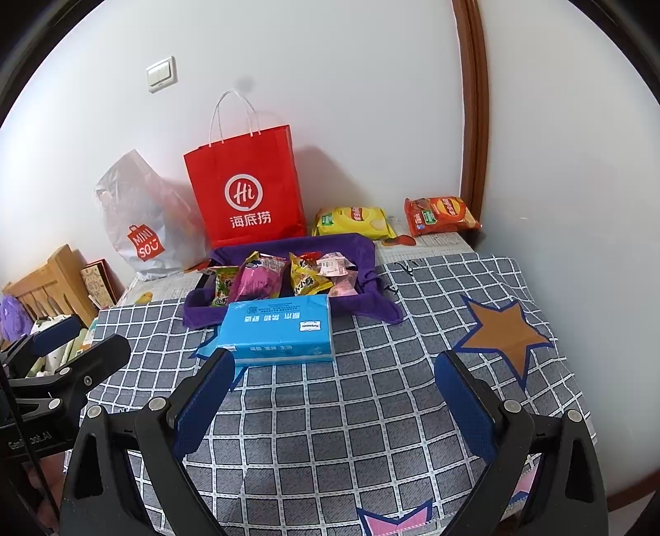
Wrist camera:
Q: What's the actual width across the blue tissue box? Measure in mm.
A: 92 mm
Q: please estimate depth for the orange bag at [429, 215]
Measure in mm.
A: 589 mm
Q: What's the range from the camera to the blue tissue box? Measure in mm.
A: 317 mm
